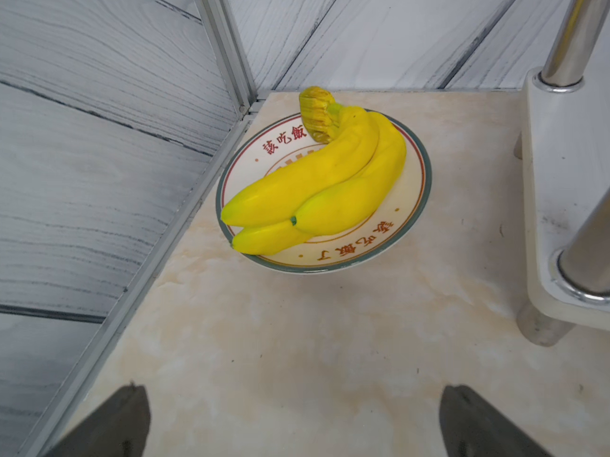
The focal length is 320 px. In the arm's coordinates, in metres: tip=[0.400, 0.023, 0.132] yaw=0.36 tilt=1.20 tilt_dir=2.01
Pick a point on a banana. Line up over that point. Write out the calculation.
Banana: at (349, 201)
Spot straight below the gripper: (325, 453)
Offset right in the picture ≈ 0.035 m
Offset up in the picture ≈ 0.131 m
Picture right, in the arm's axes = (cos(yaw), sin(yaw)) = (cos(0.36), sin(0.36)) = (0.936, 0.352)
Picture up, in the arm's axes = (-sin(yaw), cos(yaw)) = (-0.352, 0.936)
Move = offset right × picture right + offset up × picture up = 0.035 × (0.936, 0.352) + 0.131 × (-0.352, 0.936) = (-0.013, 0.135) m
New position = tip + move = (0.400, 0.023) + (-0.013, 0.135) = (0.387, 0.158) m
Length of the move = √((-0.013)² + 0.135²) = 0.136 m
Lined up to begin with (within 0.02 m)? 0.136 ≥ 0.02, so no
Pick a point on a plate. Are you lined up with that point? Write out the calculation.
Plate: at (284, 143)
Spot straight below the gripper: (325, 453)
Offset right in the picture ≈ -0.020 m
Offset up in the picture ≈ 0.264 m
Picture right, in the arm's axes = (cos(yaw), sin(yaw)) = (cos(0.36), sin(0.36)) = (0.936, 0.352)
Picture up, in the arm's axes = (-sin(yaw), cos(yaw)) = (-0.352, 0.936)
Move = offset right × picture right + offset up × picture up = -0.020 × (0.936, 0.352) + 0.264 × (-0.352, 0.936) = (-0.112, 0.240) m
New position = tip + move = (0.400, 0.023) + (-0.112, 0.240) = (0.288, 0.263) m
Length of the move = √((-0.112)² + 0.240²) = 0.265 m
Lined up (within 0.02 m)? 0.265 ≥ 0.02, so no
